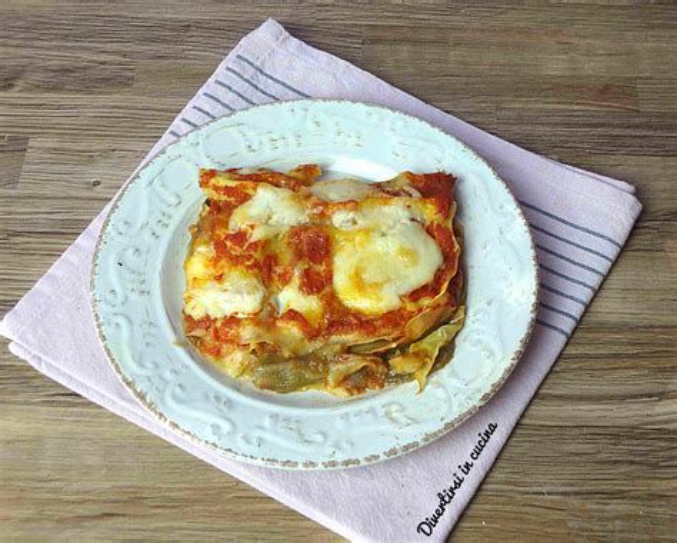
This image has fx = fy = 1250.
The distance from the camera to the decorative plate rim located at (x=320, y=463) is 65.5 cm.
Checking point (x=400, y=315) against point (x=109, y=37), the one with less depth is point (x=400, y=315).
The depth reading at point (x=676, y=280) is 76.9 cm.
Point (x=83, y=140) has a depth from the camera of 84.7 cm.
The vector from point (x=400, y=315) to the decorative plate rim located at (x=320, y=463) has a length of 9.8 cm.
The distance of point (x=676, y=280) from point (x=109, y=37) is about 44.0 cm.
